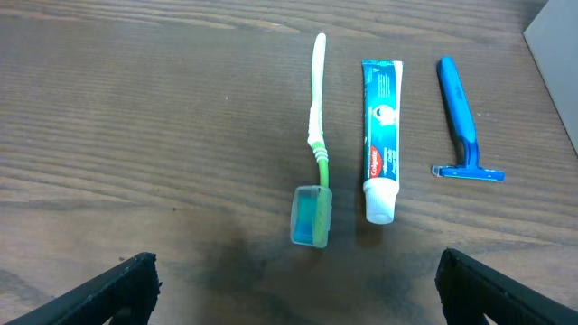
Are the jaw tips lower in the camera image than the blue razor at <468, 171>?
yes
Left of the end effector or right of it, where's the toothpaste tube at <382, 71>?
right
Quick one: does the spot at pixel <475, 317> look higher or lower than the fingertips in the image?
lower
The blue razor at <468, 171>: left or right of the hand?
right
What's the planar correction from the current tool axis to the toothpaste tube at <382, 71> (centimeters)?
7.3cm right / 3.5cm up
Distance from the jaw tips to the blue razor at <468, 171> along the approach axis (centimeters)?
10.1cm
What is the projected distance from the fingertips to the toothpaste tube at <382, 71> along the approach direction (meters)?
0.171m
